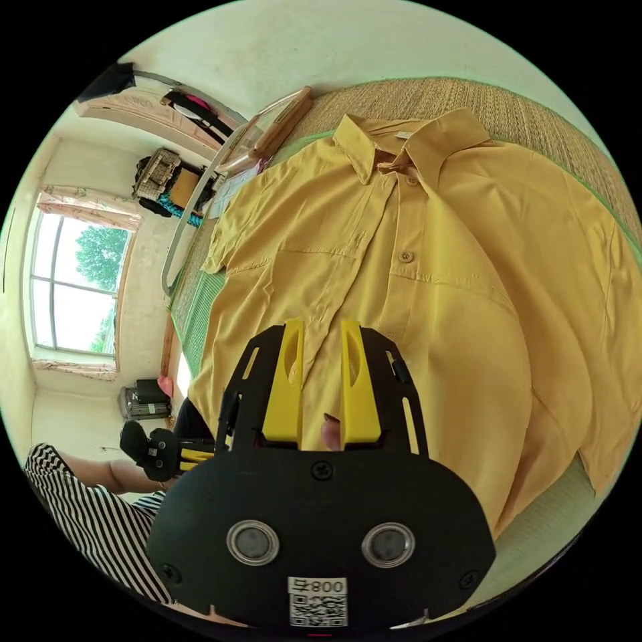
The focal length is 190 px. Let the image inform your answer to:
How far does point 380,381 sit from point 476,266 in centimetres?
13.3

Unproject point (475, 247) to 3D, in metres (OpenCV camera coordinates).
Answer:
(0.129, -0.066, 0.120)

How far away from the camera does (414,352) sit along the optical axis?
0.169 m

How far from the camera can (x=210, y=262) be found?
456mm

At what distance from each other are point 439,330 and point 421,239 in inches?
3.82

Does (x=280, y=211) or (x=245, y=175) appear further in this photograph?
(x=245, y=175)

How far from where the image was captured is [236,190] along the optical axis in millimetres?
448

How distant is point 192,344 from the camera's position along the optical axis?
1.608 feet

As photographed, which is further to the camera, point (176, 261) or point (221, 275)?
point (176, 261)

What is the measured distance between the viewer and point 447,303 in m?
0.145

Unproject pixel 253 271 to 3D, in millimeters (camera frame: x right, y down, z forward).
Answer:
(-131, -100, 329)

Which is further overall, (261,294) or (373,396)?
(261,294)

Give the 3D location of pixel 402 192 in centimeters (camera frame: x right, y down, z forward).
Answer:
(9.2, -15.4, 17.4)

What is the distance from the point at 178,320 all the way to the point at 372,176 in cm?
76.6

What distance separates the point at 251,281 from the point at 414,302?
27.6 cm

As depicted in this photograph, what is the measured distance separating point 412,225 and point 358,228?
68mm

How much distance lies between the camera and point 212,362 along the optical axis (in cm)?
37.0

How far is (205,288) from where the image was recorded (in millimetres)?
479

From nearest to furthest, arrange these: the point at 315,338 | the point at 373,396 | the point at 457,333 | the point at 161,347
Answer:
the point at 373,396 < the point at 457,333 < the point at 315,338 < the point at 161,347

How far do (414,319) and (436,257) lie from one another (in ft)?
0.221

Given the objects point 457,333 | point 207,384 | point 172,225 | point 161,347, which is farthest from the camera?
point 161,347

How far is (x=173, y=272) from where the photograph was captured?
7.265 ft

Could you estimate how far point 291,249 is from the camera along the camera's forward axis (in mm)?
270
